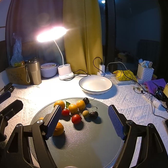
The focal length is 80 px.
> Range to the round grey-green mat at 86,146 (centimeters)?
16.5
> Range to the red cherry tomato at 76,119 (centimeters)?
22.4
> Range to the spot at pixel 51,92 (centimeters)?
39.0
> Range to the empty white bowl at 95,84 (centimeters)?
45.3
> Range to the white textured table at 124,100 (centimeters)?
32.1
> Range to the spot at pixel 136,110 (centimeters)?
26.1
